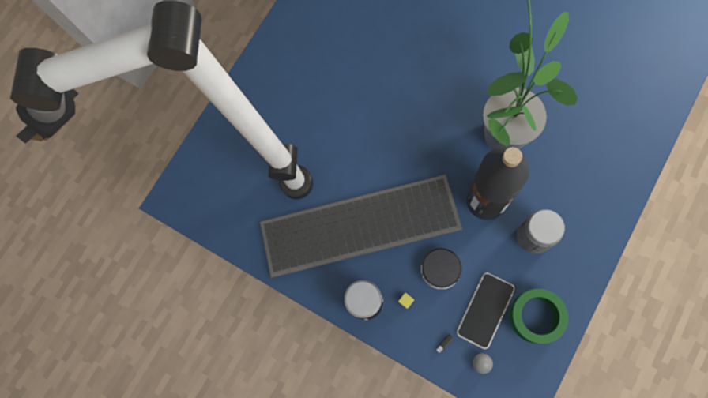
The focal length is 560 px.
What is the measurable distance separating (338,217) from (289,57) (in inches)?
16.90

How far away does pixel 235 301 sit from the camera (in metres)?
1.855

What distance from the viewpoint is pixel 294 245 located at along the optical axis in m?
1.238

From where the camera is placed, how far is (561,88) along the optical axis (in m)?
1.020

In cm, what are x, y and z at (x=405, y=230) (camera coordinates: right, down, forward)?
(11.4, 7.0, 122.5)

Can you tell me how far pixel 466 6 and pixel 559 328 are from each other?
0.784 m

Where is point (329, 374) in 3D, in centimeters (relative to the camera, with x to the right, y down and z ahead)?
(-7.7, 55.9, 177.2)

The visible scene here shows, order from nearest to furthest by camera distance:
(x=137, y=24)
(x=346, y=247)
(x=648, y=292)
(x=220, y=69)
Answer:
(x=220, y=69)
(x=346, y=247)
(x=648, y=292)
(x=137, y=24)

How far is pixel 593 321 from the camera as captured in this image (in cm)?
174.5

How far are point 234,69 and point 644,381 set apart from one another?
1497 millimetres

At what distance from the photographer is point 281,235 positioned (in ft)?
4.089

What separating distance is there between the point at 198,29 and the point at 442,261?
2.358 ft

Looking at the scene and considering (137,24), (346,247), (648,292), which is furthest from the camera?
(137,24)

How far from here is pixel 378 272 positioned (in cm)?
122.1

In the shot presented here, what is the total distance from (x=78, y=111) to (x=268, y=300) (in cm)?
102.4

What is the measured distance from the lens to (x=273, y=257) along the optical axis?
1.233 meters

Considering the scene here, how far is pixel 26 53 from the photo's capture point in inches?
27.32

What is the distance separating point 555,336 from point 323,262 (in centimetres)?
50.1

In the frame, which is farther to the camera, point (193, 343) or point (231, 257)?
point (193, 343)

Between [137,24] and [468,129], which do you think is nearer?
[468,129]

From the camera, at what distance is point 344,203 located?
1.253 meters

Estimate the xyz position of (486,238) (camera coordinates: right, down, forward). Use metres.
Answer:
(0.290, 0.087, 1.220)
